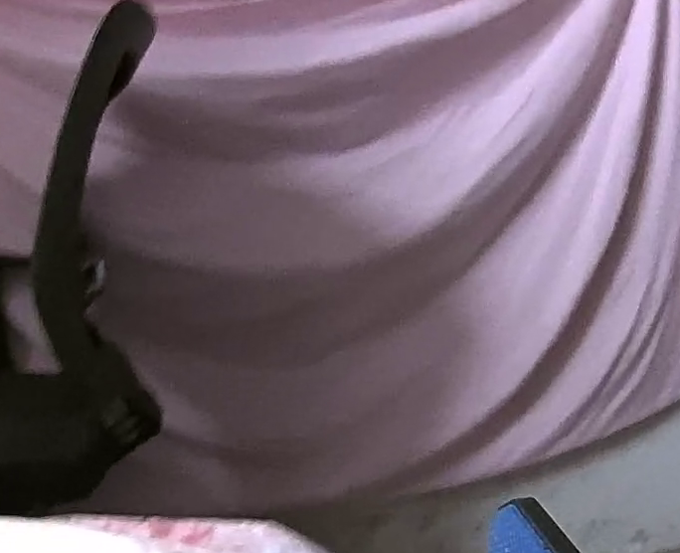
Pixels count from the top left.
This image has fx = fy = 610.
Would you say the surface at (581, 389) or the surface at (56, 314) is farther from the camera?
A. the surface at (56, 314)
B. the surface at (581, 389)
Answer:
B
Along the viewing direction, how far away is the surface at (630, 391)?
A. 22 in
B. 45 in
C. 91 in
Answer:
B
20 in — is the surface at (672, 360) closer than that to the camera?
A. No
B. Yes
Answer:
A
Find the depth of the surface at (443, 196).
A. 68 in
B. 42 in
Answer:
B
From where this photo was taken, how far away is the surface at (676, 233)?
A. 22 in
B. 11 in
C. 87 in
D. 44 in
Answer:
D
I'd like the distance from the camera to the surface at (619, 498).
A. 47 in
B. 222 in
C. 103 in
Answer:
A
